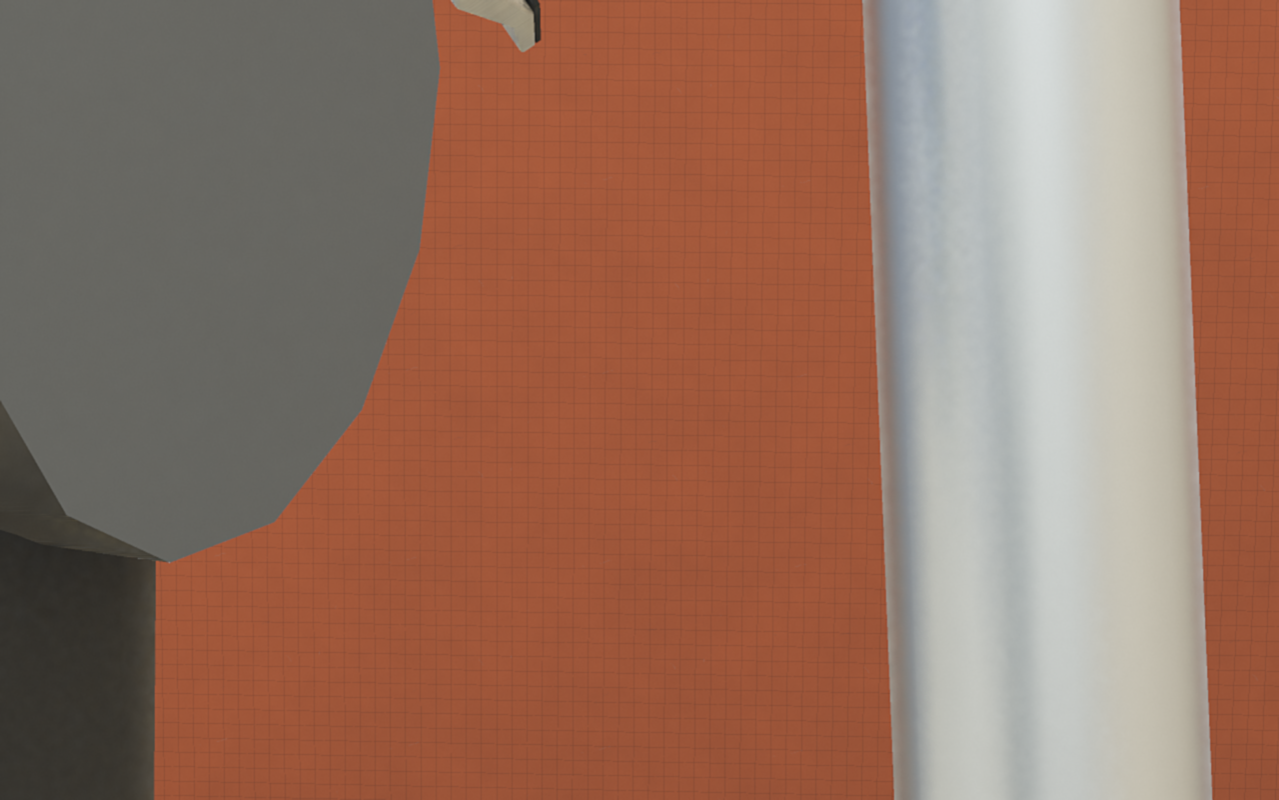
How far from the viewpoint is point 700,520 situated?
3423mm

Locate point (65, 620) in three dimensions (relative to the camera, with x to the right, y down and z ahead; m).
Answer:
(-0.047, 0.018, 0.349)

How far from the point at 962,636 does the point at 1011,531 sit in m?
0.019

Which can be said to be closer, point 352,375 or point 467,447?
point 352,375

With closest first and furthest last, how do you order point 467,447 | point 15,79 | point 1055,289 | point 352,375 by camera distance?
point 15,79, point 352,375, point 1055,289, point 467,447

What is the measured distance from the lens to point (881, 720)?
11.327 feet

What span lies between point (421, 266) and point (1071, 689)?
273.7 centimetres

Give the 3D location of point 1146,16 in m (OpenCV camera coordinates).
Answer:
(0.080, -0.061, 0.675)

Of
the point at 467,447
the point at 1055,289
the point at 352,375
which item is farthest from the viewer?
the point at 467,447

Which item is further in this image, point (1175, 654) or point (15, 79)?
point (1175, 654)

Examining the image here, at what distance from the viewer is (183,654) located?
3.466 m

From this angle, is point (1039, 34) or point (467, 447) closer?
point (1039, 34)

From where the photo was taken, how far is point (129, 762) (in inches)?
14.19

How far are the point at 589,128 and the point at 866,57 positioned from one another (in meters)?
2.675

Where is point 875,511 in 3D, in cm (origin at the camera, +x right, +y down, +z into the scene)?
(19.0, 8.9, 341.5)

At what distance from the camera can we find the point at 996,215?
0.668m

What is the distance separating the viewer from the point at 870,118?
689 mm

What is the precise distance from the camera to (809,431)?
11.167ft

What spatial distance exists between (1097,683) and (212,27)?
354 mm

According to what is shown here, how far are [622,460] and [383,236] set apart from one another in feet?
10.010

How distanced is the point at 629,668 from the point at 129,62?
10.286 feet

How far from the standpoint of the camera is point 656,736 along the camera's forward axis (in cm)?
346.4

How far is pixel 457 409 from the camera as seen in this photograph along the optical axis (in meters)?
3.412
